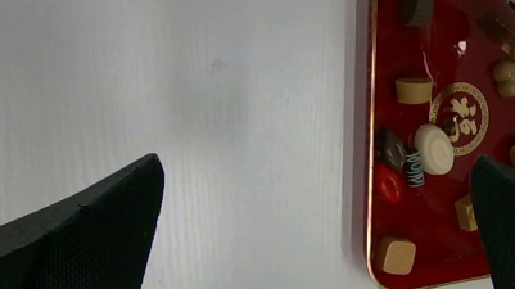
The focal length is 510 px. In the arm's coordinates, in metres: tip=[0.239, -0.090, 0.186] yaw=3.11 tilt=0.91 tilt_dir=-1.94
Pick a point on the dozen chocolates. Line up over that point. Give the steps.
Dozen chocolates: pixel (436, 148)
Going straight down, the gripper lands at: (209, 126)
Gap right in the image ≈ 0.158 m
Gap up in the image ≈ -0.019 m
Image right, in the arm's axes = (cos(yaw), sin(yaw)) = (cos(3.11), sin(3.11)) = (-1.000, 0.032)
Image up, in the arm's axes = (-sin(yaw), cos(yaw)) = (-0.032, -1.000)
Move = gap right × image right + gap up × image up = 0.158 × (-1.000, 0.032) + (-0.019) × (-0.032, -1.000) = (-0.157, 0.024) m
Goal = tip + move = (0.239, -0.090) + (-0.157, 0.024) = (0.082, -0.066) m
Distance to move = √((-0.157)² + 0.024²) = 0.159 m
Lined up to begin with (within 0.02 m)? 0.159 ≥ 0.02, so no
